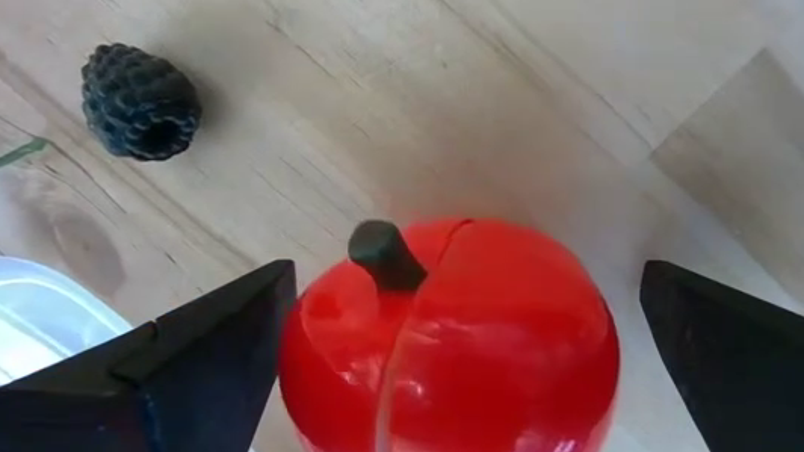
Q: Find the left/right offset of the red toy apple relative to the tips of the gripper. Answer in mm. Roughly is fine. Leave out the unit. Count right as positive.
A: -8
